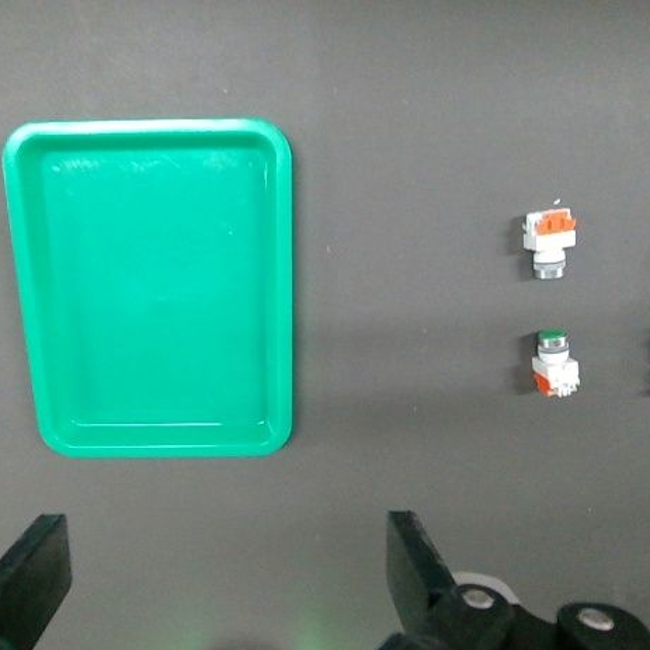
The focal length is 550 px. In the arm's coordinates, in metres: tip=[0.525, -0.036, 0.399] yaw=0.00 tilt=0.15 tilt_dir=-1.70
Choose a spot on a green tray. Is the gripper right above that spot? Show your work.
Green tray: pixel (162, 282)
Going straight down, the gripper lands at: (261, 309)
Gap right in the picture ≈ -0.099 m
Gap up in the picture ≈ 0.029 m
Picture right, in the arm's axes = (cos(yaw), sin(yaw)) = (cos(0.00), sin(0.00)) = (1.000, 0.000)
Picture up, in the arm's axes = (-sin(yaw), cos(yaw)) = (0.000, 1.000)
Move = gap right * picture right + gap up * picture up = -0.099 * (1.000, 0.000) + 0.029 * (0.000, 1.000) = (-0.099, 0.029) m
Target = tip + move = (0.525, -0.036) + (-0.099, 0.029) = (0.426, -0.007) m
Length of the move = sqrt((-0.099)^2 + 0.029^2) = 0.103 m
Lined up (within 0.02 m)? 0.103 >= 0.02, so no
